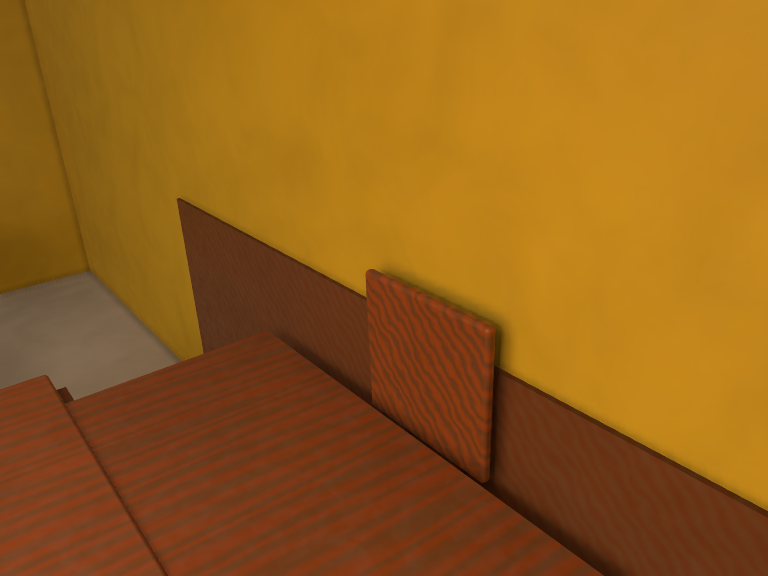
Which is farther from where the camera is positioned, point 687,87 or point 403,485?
point 403,485

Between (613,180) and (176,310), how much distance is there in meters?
2.669

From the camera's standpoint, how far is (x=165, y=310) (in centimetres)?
348.4

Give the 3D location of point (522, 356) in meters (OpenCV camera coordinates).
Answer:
(0.297, 0.147, 1.399)

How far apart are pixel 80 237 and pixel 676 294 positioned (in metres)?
4.449

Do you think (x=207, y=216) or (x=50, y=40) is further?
(x=50, y=40)

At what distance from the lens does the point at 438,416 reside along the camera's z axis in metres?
1.602

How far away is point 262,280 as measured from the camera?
2330 mm

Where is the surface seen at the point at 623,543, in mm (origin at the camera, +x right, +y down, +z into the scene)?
(478, 510, 1301)

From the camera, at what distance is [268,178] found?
2.100 metres

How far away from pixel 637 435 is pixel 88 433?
1.353 m

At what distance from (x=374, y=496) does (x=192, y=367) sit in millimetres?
814

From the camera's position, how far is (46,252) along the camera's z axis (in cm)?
452.2

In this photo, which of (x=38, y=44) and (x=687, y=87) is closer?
(x=687, y=87)

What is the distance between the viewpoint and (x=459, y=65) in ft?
4.276

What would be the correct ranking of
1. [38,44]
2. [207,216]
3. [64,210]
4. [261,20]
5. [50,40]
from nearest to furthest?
[261,20]
[207,216]
[50,40]
[38,44]
[64,210]

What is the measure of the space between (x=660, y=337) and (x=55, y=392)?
5.365 ft

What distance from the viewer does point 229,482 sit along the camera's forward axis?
5.004 ft

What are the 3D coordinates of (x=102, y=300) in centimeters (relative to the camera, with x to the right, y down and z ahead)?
(-184.3, 8.2, 426.6)

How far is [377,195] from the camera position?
1.652m

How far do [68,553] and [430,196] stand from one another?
107.5 cm

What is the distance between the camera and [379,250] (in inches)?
67.53

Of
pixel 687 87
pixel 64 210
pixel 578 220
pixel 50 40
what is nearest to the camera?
pixel 687 87
